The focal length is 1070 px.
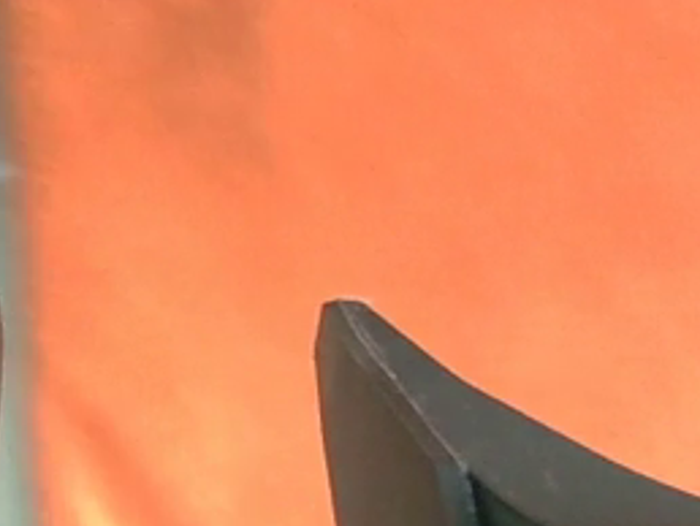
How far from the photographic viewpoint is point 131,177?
0.250m

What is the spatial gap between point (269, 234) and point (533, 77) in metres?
0.074

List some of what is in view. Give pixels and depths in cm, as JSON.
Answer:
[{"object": "towel", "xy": [478, 71], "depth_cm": 26.2}]

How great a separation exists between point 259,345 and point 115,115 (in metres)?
0.069

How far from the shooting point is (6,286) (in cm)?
25.1

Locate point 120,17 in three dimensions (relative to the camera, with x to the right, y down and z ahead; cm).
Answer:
(-5.3, -5.6, 23.7)

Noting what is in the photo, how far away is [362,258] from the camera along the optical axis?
0.270 meters

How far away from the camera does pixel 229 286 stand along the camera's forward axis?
0.867ft

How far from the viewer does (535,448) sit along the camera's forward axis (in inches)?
3.68

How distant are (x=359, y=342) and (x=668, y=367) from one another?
0.636ft

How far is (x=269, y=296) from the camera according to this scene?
10.52 inches

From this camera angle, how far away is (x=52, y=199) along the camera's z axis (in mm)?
247

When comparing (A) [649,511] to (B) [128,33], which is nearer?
(A) [649,511]

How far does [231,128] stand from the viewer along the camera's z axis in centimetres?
25.2

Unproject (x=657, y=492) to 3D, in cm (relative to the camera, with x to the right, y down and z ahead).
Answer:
(2.2, 1.7, 8.4)

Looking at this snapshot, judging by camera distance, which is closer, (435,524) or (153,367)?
(435,524)

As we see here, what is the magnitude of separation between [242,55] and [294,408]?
0.300 ft

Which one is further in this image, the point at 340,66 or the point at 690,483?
the point at 690,483
